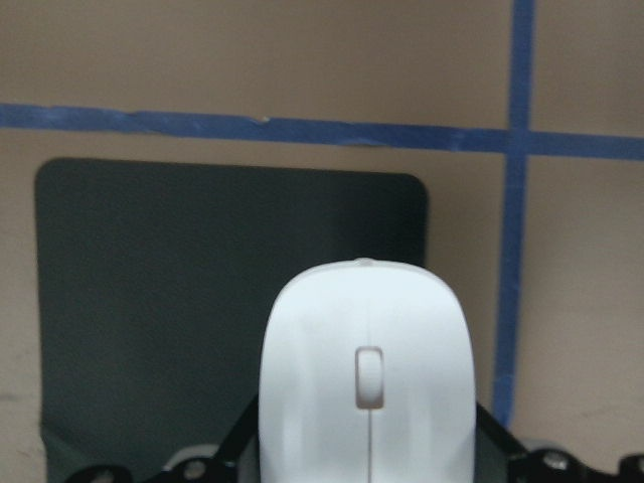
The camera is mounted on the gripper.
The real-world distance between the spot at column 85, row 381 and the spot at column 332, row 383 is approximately 13 cm.
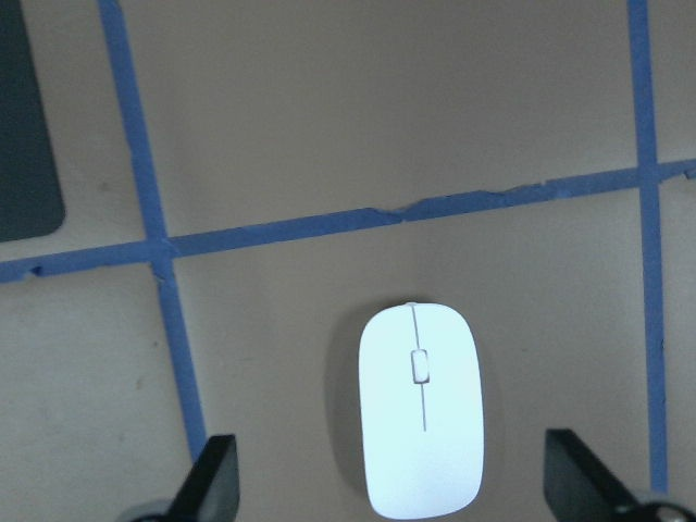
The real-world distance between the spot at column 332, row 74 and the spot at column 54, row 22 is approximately 12 cm.
